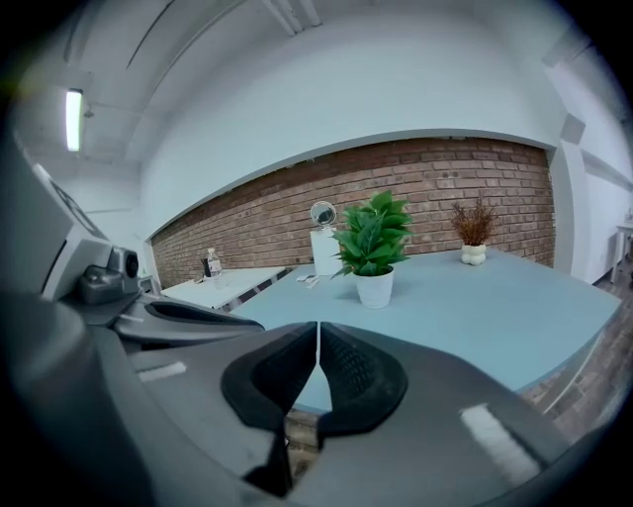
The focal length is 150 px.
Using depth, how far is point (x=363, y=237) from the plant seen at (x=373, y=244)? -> It comes to 3.1 centimetres.
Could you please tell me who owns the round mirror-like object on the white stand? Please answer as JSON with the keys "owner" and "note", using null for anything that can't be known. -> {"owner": null, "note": "I'm sorry, but the photo doesn't show who owns it."}
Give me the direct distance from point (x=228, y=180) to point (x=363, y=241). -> I get 106.2 centimetres.
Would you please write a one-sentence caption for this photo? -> A gripper faces a pale blue table holding a leafy green plant and a vase of dried brown stems.
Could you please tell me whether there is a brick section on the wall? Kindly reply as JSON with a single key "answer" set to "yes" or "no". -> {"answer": "yes"}
